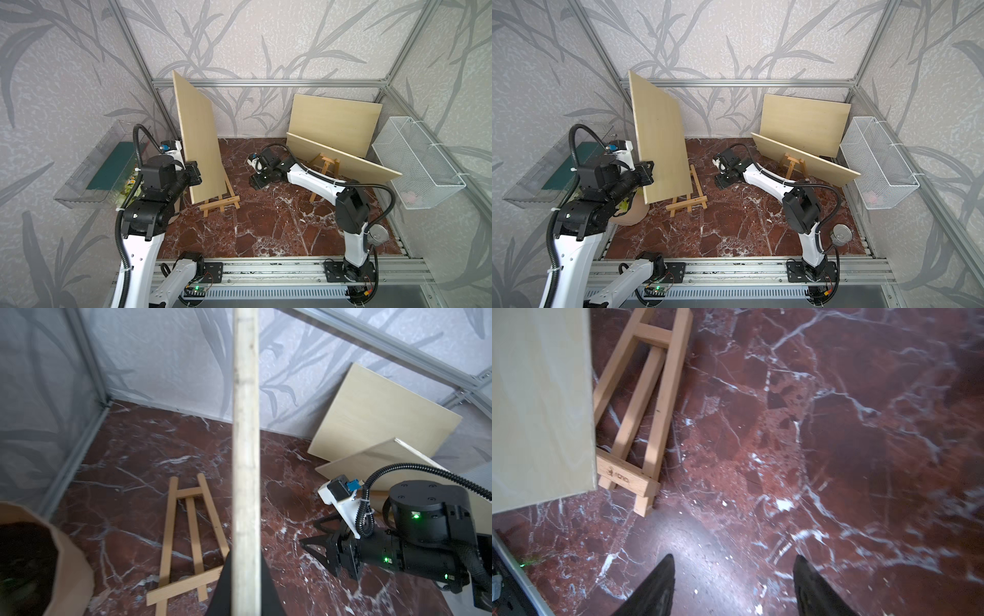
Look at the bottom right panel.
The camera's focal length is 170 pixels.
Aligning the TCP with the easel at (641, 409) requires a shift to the left.
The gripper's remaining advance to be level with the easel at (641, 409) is 0.21 m.
